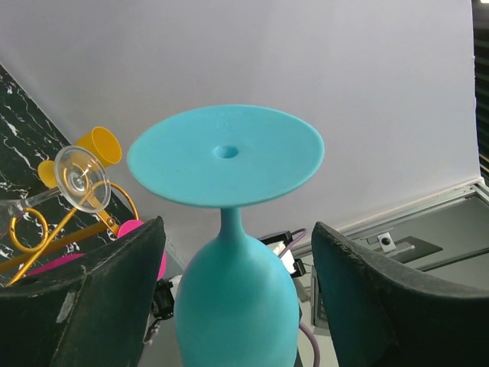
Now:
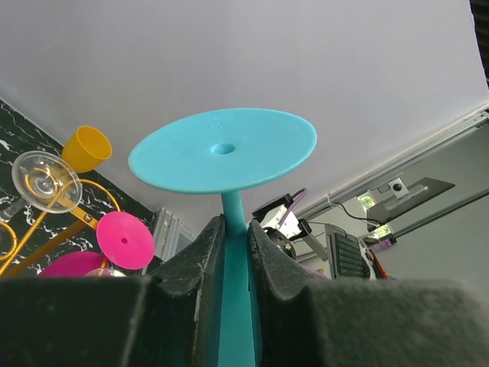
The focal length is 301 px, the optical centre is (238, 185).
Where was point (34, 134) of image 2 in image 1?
[43, 125]
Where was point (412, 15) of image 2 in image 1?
[424, 88]
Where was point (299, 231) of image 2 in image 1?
[293, 270]
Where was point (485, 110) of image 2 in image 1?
[474, 184]
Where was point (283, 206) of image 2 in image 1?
[281, 242]
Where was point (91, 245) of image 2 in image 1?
[78, 248]
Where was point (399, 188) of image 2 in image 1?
[388, 242]
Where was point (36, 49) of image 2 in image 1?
[67, 44]
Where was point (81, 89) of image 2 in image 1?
[101, 90]
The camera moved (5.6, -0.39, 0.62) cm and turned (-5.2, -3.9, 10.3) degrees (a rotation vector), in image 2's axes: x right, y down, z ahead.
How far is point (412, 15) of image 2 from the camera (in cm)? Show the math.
Same point in image 1: (424, 88)
Lens distortion: small
With the camera's turn undone = (424, 88) rotated by (5.2, 3.9, -10.3) degrees = (437, 15)
Disparity in x = 437 - 412 = 25 px
Pixels from centre = 437 - 238 = 199 px
Depth = (focal length * move right - pixels from centre * move ahead) / disparity = (301 * 5.6 - 199 * 0.62) / 25 = (1685.6 - 123.38) / 25 = 1562.22 / 25 = 62.5 cm
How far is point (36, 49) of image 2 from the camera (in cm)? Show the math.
Same point in image 1: (67, 44)
Lens distortion: small
With the camera's turn undone = (67, 44) rotated by (5.2, 3.9, -10.3) degrees = (62, 48)
Disparity in x = 62 - 36 = 26 px
Pixels from centre = 62 - 238 = -176 px
Depth = (focal length * move right - pixels from centre * move ahead) / disparity = (301 * 5.6 - (-176) * 0.62) / 26 = (1685.6 - (-109.12)) / 26 = 1794.72 / 26 = 69.0 cm
